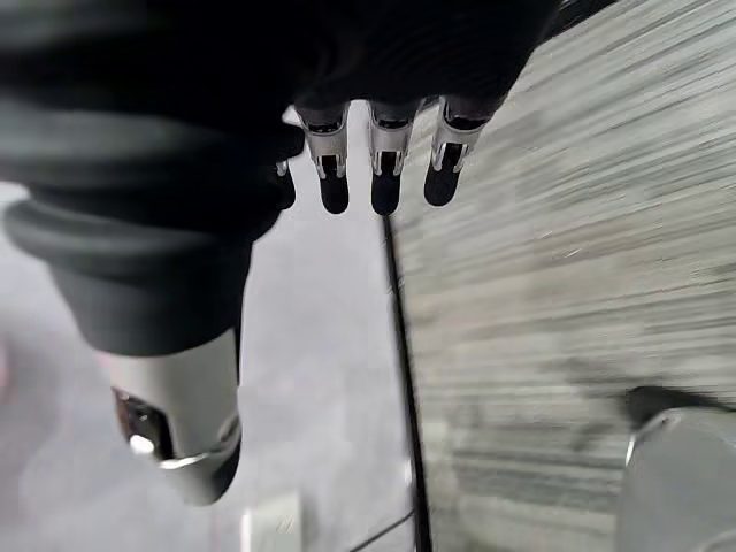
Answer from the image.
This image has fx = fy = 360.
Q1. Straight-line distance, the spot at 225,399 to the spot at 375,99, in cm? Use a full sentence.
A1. The distance of the spot at 225,399 from the spot at 375,99 is about 8.1 centimetres.

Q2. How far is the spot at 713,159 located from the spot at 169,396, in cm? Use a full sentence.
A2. The estimated distance from the spot at 169,396 to the spot at 713,159 is 69.8 centimetres.

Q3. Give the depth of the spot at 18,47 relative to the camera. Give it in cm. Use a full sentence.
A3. The spot at 18,47 lies at roughly 4.4 centimetres from the camera.

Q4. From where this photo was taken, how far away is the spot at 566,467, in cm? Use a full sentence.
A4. The spot at 566,467 appears at a camera distance of 56.4 centimetres.

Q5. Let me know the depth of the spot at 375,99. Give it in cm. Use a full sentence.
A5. The spot at 375,99 has a depth from the camera of 9.0 centimetres.

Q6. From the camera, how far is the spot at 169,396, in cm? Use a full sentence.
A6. The spot at 169,396 is at a depth of 7.4 centimetres.

